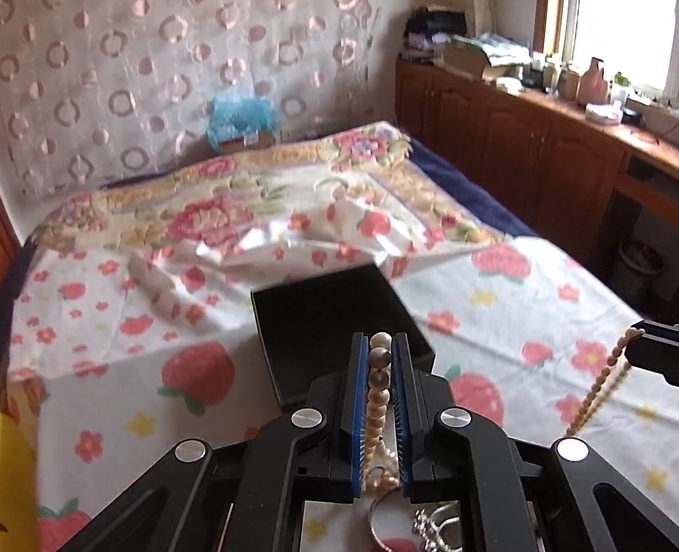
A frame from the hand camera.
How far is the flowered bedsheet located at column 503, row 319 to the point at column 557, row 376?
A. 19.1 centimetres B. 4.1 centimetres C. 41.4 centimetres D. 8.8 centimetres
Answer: D. 8.8 centimetres
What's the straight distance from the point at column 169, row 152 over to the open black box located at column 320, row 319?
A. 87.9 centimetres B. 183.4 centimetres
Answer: B. 183.4 centimetres
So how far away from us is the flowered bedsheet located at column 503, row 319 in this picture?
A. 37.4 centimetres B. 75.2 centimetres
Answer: A. 37.4 centimetres
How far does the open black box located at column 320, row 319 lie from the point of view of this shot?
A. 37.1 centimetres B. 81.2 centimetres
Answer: A. 37.1 centimetres
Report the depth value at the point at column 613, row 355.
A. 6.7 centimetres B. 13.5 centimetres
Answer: B. 13.5 centimetres
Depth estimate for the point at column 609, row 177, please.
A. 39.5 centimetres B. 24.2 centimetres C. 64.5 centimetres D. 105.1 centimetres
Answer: D. 105.1 centimetres
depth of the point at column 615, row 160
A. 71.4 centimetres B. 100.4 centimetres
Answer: B. 100.4 centimetres
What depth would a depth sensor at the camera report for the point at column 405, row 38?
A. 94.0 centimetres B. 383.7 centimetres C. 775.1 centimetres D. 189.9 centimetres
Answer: D. 189.9 centimetres
